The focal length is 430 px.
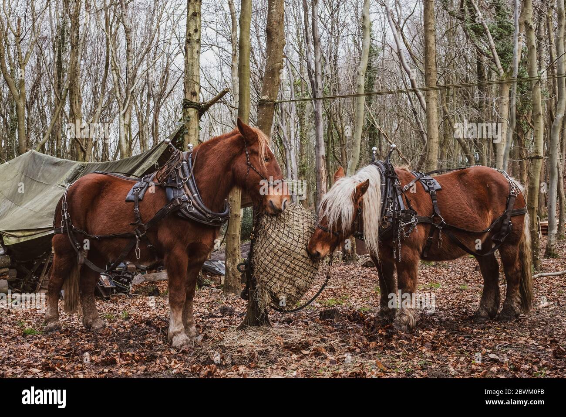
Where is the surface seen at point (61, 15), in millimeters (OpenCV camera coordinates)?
(-9196, -7984, 17922)

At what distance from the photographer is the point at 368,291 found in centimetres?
844

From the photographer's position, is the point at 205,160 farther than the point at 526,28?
No

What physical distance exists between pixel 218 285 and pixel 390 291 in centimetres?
497

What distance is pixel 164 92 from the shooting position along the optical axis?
24.0 metres

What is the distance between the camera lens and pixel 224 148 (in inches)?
183

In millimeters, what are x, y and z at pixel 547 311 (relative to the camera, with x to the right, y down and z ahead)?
(3735, 1454, 6094)

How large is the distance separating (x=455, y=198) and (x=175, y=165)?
3.47m

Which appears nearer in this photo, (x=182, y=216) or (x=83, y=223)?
(x=182, y=216)

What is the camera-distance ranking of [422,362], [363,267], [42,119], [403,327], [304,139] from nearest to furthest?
1. [422,362]
2. [403,327]
3. [363,267]
4. [304,139]
5. [42,119]

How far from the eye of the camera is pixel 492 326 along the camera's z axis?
5453 mm

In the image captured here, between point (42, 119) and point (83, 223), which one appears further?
point (42, 119)

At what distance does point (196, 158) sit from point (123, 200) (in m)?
1.01

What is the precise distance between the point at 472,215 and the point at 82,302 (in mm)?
5144

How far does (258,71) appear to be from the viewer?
19.3 metres

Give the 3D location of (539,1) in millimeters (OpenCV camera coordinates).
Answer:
(8977, -7238, 15117)

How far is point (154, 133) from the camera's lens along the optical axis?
22188mm

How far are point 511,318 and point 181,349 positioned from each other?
4.21 metres

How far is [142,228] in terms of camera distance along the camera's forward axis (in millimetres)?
4676

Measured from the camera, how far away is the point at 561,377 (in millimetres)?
3613

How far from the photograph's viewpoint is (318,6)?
1691 centimetres

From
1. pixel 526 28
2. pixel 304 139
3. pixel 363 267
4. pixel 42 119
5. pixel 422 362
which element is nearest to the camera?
pixel 422 362

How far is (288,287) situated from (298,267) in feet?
0.78
